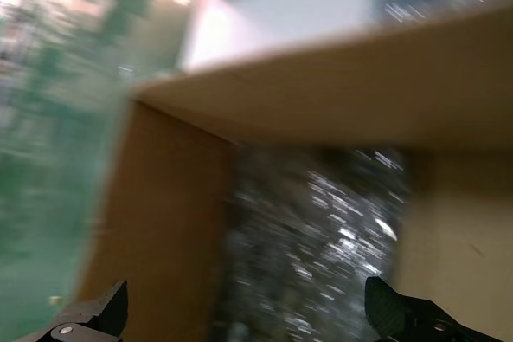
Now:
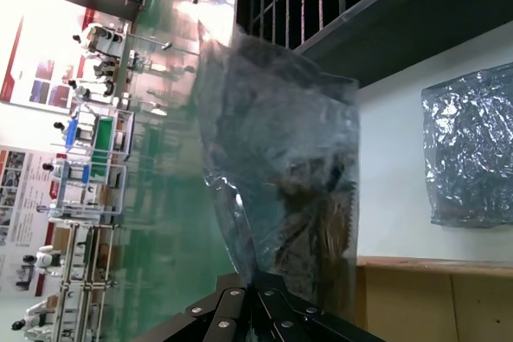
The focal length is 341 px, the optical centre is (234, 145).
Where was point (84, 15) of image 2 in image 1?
out of view
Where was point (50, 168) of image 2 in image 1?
out of view
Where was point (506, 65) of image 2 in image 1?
out of view
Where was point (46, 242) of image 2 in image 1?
out of view
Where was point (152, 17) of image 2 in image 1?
out of view
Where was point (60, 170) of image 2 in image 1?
out of view
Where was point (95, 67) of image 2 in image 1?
out of view
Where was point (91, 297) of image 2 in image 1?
out of view
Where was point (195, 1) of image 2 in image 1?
out of view
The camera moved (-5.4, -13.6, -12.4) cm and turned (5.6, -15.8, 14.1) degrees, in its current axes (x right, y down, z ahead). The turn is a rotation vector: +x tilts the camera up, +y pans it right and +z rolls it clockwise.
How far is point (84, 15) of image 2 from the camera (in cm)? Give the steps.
Same point in image 1: out of view, so can't triangulate
Depth ~ 727.1 cm
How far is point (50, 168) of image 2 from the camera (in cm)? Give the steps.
Same point in image 1: out of view, so can't triangulate
Depth ~ 622.0 cm
